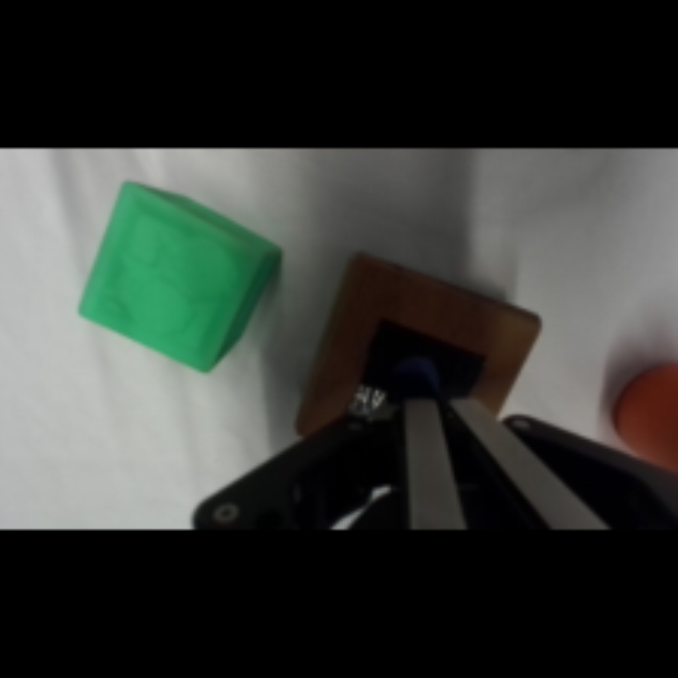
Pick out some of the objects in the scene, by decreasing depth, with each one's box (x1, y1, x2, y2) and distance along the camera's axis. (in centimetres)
orange ball: [614, 366, 678, 472]; 19.1 cm
brown wooden block: [297, 254, 542, 436]; 15.6 cm
green cube: [79, 182, 281, 372]; 13.9 cm

